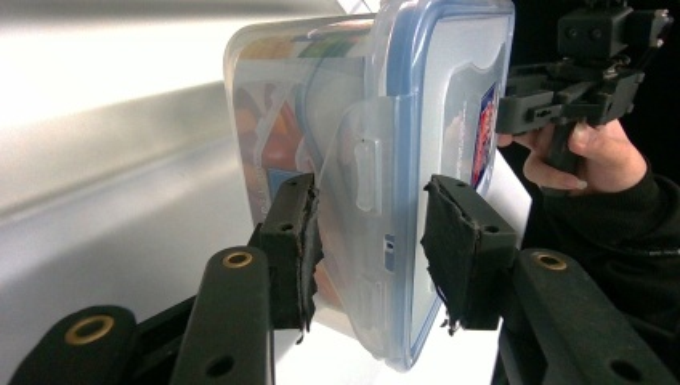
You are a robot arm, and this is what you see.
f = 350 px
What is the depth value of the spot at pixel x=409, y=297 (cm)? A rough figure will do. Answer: Somewhere near 11 centimetres.
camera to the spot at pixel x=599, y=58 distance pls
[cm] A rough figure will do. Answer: Depth: 26 centimetres.
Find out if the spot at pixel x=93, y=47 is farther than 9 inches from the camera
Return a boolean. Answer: false
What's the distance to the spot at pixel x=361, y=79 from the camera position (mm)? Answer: 92 millimetres from the camera.
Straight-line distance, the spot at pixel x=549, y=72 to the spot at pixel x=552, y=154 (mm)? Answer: 66 millimetres
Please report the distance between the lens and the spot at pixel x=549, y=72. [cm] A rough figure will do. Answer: It's 28 centimetres away.
